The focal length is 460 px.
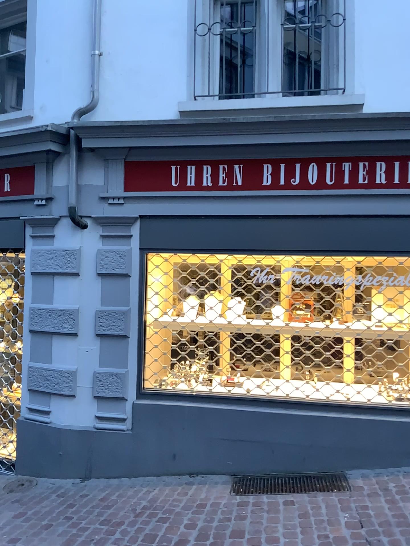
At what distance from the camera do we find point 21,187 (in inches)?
173

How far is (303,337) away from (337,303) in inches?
16.5

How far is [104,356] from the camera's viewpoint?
407cm

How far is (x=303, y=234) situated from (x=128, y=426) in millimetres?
2251

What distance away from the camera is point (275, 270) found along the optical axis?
395 cm

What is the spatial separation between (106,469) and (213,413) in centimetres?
107

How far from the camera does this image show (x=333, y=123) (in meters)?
3.60

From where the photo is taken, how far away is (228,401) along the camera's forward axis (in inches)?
154

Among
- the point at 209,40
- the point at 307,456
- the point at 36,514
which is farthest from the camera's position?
the point at 209,40

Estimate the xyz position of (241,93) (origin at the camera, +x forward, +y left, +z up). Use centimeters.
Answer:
(405, -33, 154)

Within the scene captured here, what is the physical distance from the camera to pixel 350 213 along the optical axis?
12.4ft

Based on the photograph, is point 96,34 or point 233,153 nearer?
point 233,153

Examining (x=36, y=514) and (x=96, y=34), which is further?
(x=96, y=34)

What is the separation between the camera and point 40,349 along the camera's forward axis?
13.9 ft

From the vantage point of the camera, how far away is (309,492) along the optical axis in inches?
132

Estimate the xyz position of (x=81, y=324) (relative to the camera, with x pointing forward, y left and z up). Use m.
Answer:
(4.12, 1.11, -0.52)

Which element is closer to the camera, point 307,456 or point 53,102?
point 307,456

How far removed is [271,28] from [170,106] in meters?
1.07

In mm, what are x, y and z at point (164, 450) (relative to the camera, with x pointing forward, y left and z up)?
(3934, 343, -1583)

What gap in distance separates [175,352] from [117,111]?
224 centimetres

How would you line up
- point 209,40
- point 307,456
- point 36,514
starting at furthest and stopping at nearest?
point 209,40 > point 307,456 > point 36,514

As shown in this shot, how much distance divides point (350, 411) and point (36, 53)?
4.31m

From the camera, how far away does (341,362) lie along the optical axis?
12.7 ft
